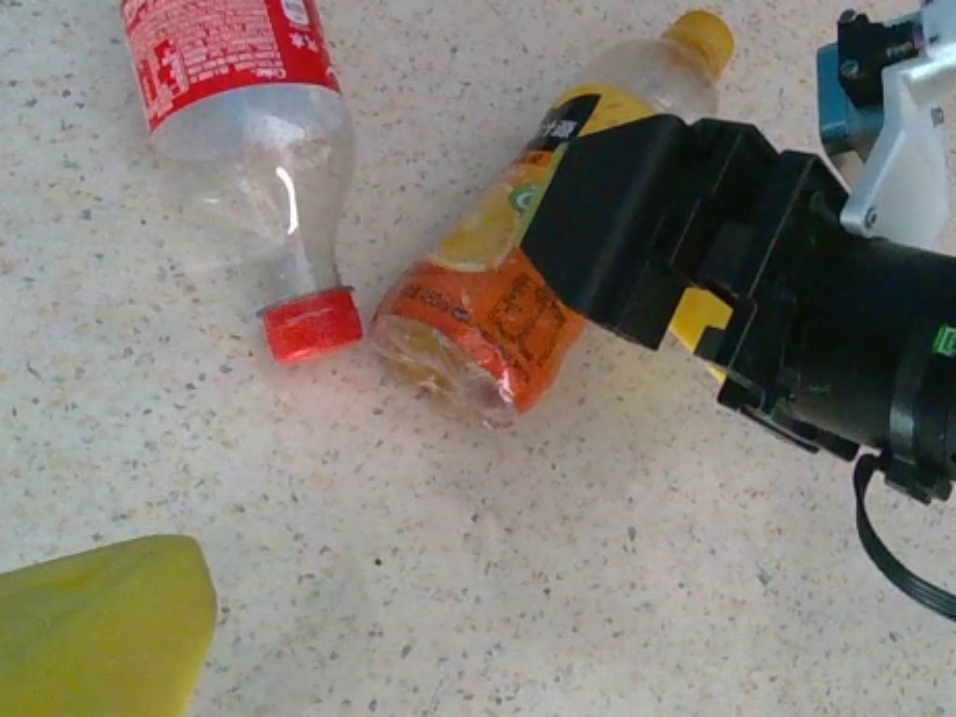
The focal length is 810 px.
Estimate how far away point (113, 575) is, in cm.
7.9
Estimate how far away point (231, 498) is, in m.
0.263
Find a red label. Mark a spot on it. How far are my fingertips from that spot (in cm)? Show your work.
Where the fingertips would meet: at (604, 585), depth ~ 9.3 cm
Red label: at (212, 21), depth ~ 24.8 cm
Ahead = object depth - fingertip depth = 24.8 - 9.3 = 15.5 cm
Right of the fingertips ~ -11.9 cm
Down from the fingertips ~ -11.7 cm
Total distance = sqrt(ahead**2 + right**2 + down**2) = sqrt(15.5**2 + (-11.9)**2 + (-11.7)**2) = 22.8 cm
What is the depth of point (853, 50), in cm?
24.7
